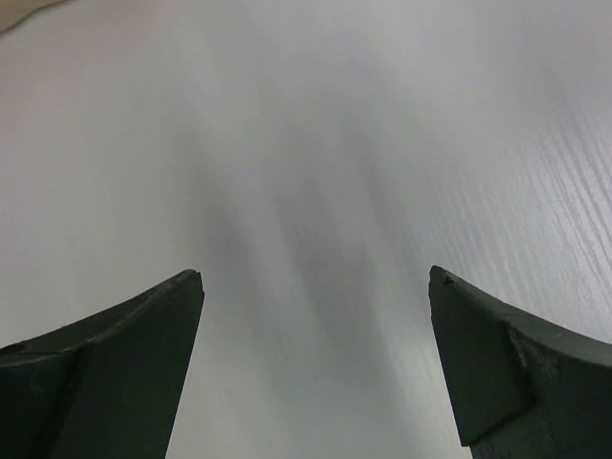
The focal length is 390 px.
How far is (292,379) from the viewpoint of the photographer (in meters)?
0.210

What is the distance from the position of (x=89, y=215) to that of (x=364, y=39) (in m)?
0.184

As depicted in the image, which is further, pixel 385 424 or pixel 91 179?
pixel 91 179

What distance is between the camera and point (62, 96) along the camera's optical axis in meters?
0.235

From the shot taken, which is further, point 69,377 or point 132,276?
point 132,276

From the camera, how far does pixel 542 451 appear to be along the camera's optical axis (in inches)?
2.93

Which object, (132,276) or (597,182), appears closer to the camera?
(597,182)

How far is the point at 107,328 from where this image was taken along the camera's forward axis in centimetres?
8.9

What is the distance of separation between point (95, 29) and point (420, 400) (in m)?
0.275

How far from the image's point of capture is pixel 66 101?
235 mm

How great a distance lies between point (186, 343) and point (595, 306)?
0.182 metres

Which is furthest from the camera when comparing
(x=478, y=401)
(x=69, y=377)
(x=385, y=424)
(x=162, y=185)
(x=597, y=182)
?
(x=162, y=185)

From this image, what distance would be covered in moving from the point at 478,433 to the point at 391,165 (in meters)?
0.129

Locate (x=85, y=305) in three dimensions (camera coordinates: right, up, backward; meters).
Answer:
(-0.132, -0.046, -0.235)

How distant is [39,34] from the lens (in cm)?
23.7

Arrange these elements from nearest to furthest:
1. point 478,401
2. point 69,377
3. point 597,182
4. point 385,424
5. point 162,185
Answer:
1. point 69,377
2. point 478,401
3. point 597,182
4. point 385,424
5. point 162,185

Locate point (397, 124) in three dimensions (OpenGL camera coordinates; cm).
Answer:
(4.6, 5.3, -19.7)

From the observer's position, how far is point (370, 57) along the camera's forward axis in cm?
19.9

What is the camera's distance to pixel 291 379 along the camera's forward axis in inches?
8.27

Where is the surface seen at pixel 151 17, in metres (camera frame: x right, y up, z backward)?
(-0.088, 0.121, -0.222)

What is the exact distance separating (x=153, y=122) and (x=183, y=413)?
16.7 centimetres

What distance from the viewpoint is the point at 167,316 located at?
115mm

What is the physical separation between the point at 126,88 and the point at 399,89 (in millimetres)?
154
